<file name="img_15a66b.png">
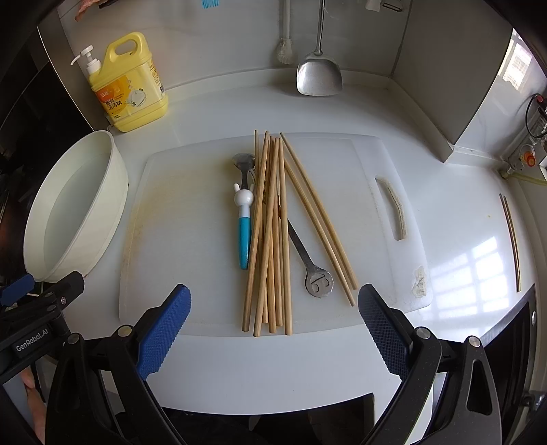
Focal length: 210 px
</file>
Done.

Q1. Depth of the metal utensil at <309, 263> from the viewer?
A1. 0.217 m

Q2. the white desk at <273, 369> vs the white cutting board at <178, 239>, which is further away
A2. The white cutting board

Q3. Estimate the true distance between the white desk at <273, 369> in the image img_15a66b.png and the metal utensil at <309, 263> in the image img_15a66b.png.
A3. 0.118 m

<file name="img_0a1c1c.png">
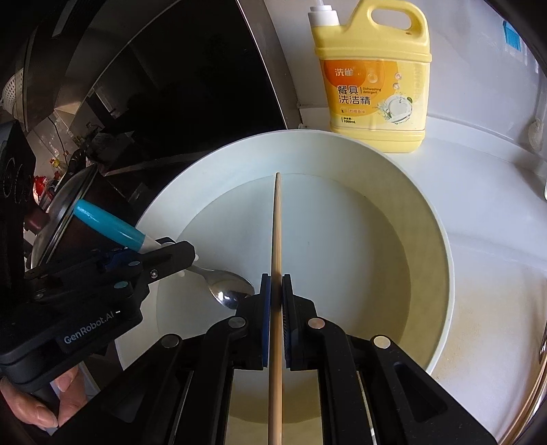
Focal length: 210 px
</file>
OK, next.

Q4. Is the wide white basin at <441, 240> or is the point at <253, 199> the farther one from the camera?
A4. The point at <253, 199>

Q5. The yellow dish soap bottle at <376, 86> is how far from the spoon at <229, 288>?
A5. 0.260 m

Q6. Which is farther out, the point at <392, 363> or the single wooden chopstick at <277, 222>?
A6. The single wooden chopstick at <277, 222>

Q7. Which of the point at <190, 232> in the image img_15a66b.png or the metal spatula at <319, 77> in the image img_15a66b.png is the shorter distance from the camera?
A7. The point at <190, 232> in the image img_15a66b.png

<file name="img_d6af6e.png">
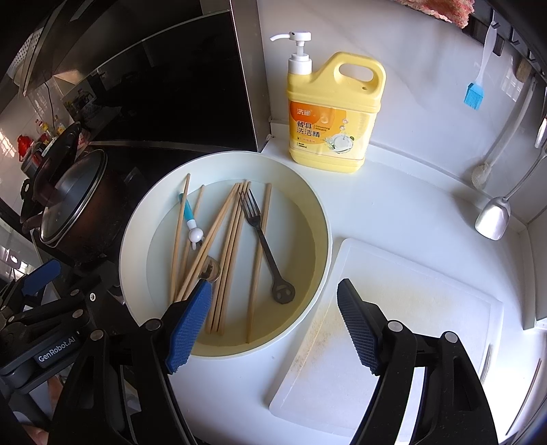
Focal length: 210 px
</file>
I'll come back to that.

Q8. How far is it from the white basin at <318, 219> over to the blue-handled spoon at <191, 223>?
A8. 0.181 m

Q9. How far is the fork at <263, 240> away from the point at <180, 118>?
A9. 0.326 m

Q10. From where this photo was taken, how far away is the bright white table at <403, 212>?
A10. 0.321 m

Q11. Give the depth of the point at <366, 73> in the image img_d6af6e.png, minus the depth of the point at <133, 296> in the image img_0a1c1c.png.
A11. 0.152 m

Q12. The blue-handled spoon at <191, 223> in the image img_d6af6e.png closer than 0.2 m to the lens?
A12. No

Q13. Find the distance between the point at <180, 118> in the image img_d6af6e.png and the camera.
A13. 0.368 m

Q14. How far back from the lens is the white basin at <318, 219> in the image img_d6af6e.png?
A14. 0.260 m

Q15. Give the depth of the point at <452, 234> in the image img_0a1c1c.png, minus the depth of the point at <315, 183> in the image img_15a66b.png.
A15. -0.097 m

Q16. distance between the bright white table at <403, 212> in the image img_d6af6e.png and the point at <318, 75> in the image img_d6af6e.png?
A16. 0.264 m

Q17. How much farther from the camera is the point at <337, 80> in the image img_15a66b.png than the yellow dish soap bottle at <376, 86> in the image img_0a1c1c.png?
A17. 0.153 m

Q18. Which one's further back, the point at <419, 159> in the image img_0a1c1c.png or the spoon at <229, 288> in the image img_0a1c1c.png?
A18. The point at <419, 159> in the image img_0a1c1c.png

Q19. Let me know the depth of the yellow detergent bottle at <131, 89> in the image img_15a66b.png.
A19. 0.261 m

